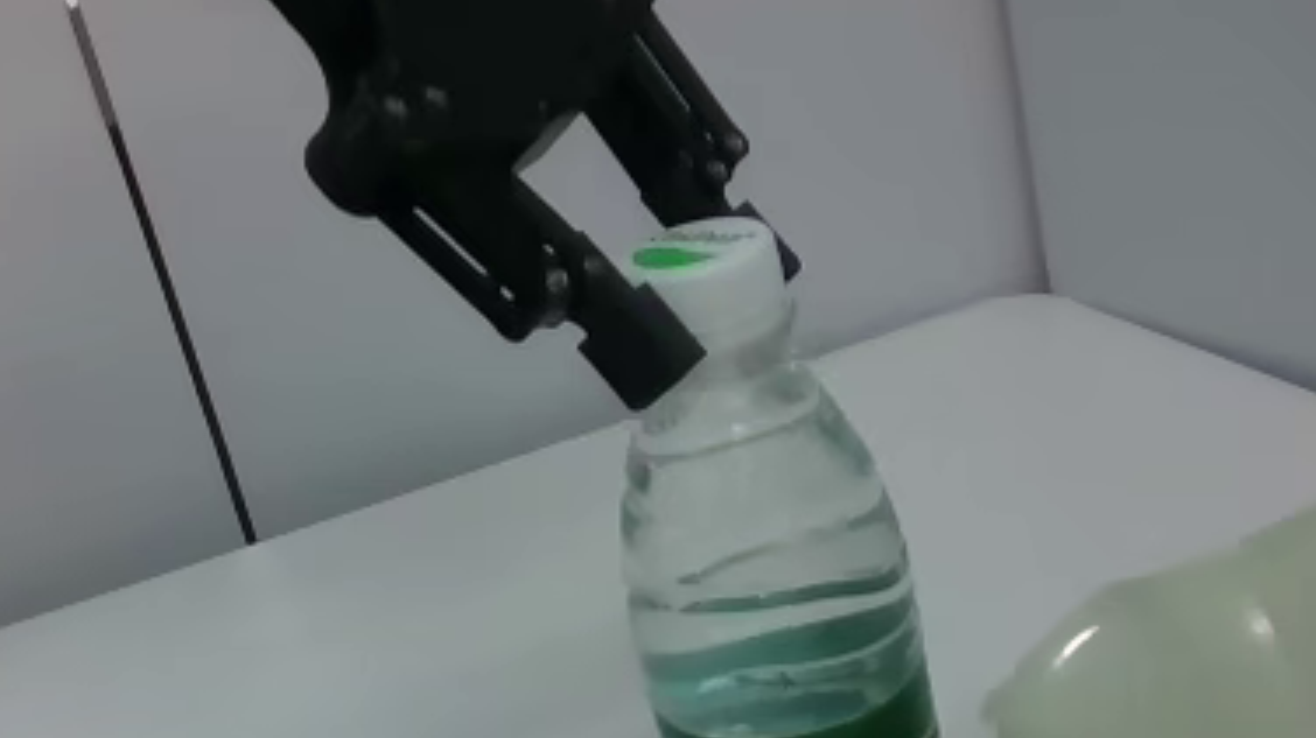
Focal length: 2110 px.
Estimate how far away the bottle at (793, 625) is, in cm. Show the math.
Real size ~ 5.8 cm
Edge pixels: (638, 654), (913, 603)
Size in the image = sqrt((913 - 638)**2 + (654 - 603)**2) = 280 px
Depth = focal length * real size / size in the image = 2110 * 5.8 / 280 = 43.7 cm
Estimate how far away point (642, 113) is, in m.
0.428
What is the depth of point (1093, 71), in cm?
83.6
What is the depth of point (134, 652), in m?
0.788
